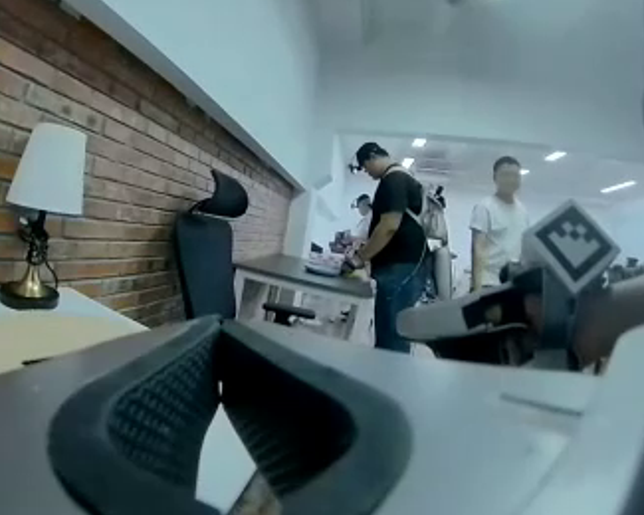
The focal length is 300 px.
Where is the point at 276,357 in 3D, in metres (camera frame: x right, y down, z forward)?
(-0.012, 0.030, 0.091)

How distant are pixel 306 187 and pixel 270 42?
1.655 meters

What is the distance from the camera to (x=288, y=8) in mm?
1614

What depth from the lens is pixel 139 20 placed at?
47.7 cm

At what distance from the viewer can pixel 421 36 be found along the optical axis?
9.114ft

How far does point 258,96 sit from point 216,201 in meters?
0.670

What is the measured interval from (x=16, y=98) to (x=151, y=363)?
27.75 inches

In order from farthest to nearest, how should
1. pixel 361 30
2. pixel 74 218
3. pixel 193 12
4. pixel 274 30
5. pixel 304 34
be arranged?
pixel 361 30, pixel 304 34, pixel 274 30, pixel 193 12, pixel 74 218

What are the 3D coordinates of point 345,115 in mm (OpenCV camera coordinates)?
(306, -1401, 2915)

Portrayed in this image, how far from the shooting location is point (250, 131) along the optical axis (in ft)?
4.349

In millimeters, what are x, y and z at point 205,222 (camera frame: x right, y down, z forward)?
(-459, -127, 1139)

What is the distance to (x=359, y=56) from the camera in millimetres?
2875

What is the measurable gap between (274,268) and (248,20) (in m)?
1.446

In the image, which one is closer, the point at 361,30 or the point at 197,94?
the point at 197,94

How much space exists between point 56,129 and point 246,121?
0.982 metres

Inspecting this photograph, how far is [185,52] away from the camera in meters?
0.689

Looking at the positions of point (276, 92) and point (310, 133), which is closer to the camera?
point (276, 92)

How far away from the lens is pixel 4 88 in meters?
0.302

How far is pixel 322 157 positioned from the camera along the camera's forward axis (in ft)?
9.729

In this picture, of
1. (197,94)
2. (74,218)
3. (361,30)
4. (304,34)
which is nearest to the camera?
(74,218)

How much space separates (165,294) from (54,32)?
1.015 metres

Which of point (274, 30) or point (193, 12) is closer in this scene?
point (193, 12)

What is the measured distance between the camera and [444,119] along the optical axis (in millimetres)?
2787
